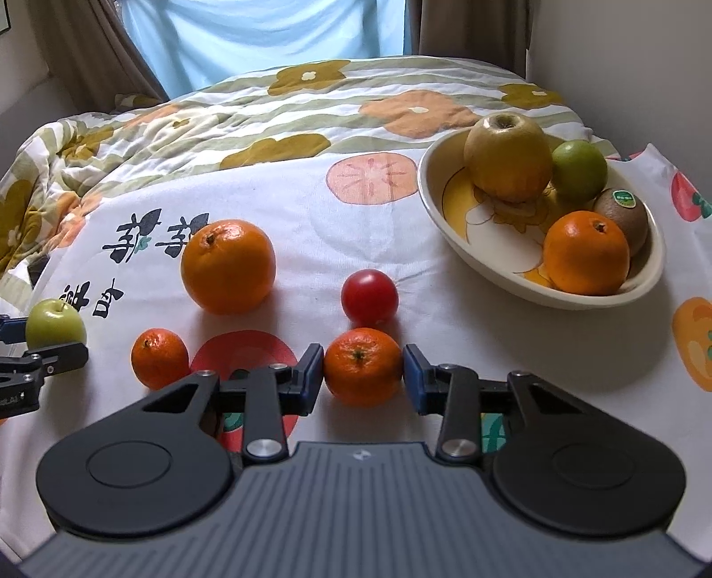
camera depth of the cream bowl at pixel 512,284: 16.6 centimetres
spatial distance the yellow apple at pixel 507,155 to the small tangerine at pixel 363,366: 17.8 centimetres
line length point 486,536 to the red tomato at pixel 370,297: 14.5 centimetres
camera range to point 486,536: 3.4 centimetres
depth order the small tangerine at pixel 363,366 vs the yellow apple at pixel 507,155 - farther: the yellow apple
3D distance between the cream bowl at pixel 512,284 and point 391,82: 92.5 centimetres
